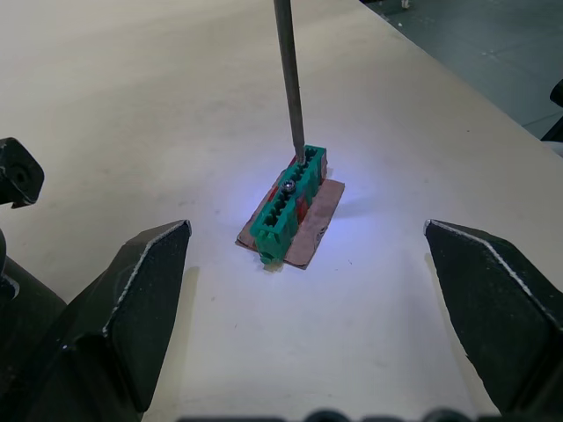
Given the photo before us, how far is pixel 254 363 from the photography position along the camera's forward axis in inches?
3.78

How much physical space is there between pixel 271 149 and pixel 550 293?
11.4 centimetres

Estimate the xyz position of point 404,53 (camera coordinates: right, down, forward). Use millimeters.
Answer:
(69, -87, 191)

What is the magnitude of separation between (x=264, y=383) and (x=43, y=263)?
0.10 metres

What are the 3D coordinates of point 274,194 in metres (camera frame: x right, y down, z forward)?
(-0.002, -0.005, 0.121)

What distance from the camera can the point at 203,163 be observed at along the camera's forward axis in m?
0.15

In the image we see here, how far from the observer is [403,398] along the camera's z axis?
0.279ft

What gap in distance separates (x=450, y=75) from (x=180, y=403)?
0.588 feet

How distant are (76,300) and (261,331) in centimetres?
5.3

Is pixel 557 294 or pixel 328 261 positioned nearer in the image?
pixel 557 294

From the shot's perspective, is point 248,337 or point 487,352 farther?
point 248,337

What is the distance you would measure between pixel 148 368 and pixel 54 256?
3.29 inches

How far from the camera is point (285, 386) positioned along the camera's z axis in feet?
0.30

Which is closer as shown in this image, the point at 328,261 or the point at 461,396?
the point at 461,396

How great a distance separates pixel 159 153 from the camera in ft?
0.54

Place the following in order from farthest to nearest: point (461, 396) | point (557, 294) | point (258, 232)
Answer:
point (258, 232) → point (461, 396) → point (557, 294)

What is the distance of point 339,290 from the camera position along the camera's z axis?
107 mm

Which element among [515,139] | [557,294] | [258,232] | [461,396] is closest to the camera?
[557,294]

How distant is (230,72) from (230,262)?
0.438 feet

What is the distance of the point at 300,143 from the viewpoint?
11.6 centimetres

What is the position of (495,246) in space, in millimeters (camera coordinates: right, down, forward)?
(46, 8, 74)

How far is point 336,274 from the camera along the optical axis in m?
0.11

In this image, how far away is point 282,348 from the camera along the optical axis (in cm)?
9.8
